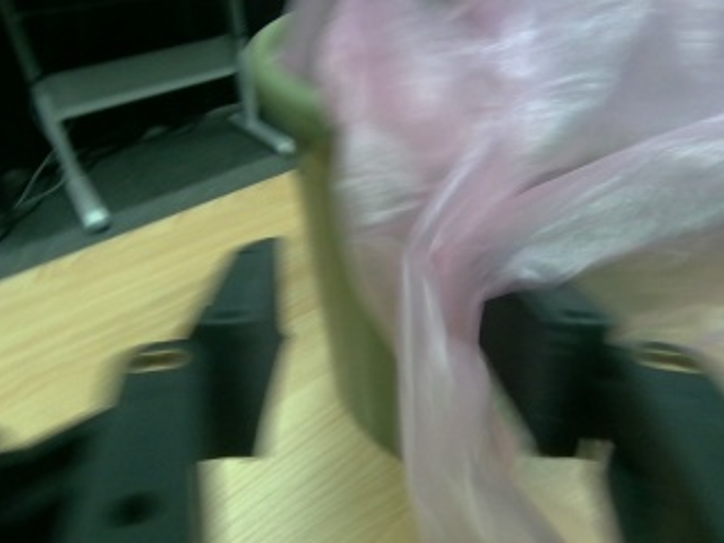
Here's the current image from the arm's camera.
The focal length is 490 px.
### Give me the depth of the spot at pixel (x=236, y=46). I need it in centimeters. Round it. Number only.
195

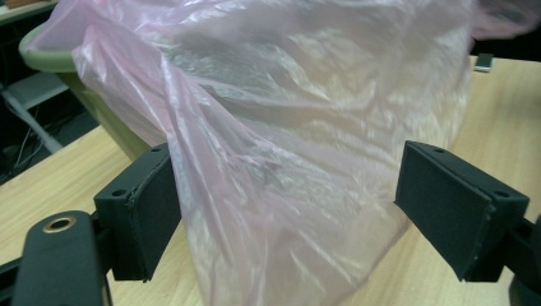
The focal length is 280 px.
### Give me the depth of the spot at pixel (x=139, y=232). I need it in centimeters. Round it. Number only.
7

